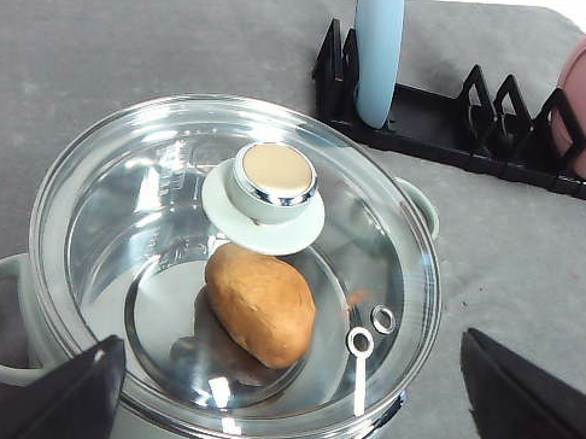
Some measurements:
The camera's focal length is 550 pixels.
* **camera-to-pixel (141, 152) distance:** 365 mm
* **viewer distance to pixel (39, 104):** 540 mm
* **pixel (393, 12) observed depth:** 491 mm
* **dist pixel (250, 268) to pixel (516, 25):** 853 mm
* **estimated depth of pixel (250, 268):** 360 mm
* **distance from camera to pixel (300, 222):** 297 mm
